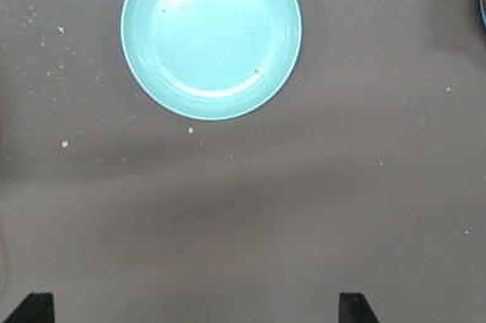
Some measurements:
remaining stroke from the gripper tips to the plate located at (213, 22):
393 mm.
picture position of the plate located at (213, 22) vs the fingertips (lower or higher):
Higher.
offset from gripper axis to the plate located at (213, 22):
Left by 8 mm, up by 138 mm.
